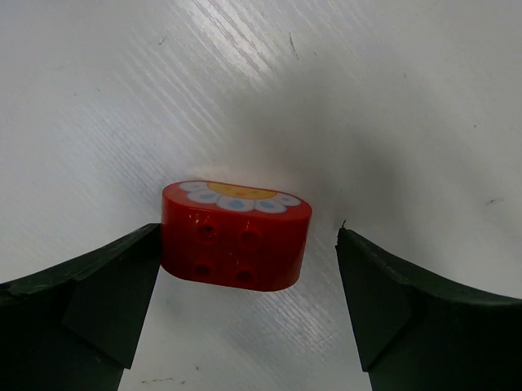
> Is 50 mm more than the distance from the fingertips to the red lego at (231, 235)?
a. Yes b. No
a
